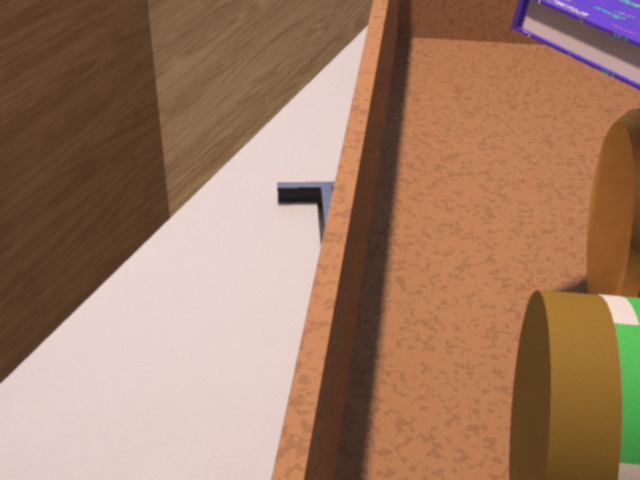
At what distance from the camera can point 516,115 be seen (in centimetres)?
43.7

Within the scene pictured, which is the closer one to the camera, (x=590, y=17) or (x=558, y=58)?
(x=590, y=17)

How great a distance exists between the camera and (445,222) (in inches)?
14.22

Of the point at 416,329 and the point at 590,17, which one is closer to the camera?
the point at 590,17

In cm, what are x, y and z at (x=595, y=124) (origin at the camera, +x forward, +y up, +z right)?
(43.0, 5.5, 13.1)

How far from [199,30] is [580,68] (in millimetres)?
1924

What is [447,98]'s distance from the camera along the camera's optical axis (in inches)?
17.78

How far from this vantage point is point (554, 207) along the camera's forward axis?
1.217ft

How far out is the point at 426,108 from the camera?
0.442m

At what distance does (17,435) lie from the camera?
27.1cm

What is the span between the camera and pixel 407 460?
0.856ft

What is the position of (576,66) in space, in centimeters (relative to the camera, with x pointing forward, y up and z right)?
(48.4, 9.3, 13.7)

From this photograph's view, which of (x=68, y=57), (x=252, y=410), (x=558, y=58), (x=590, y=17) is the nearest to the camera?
(x=590, y=17)

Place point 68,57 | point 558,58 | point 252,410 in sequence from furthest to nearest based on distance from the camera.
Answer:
1. point 68,57
2. point 558,58
3. point 252,410

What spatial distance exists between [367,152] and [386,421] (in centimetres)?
8.6

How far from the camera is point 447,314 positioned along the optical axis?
31.4 centimetres

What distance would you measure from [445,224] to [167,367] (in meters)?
0.128

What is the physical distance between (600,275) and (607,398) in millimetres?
112

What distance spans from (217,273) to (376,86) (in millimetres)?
90

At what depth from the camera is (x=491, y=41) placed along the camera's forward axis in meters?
0.510

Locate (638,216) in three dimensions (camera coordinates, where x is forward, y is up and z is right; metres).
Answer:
(0.262, 0.007, 0.092)

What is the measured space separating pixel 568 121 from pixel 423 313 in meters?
0.166
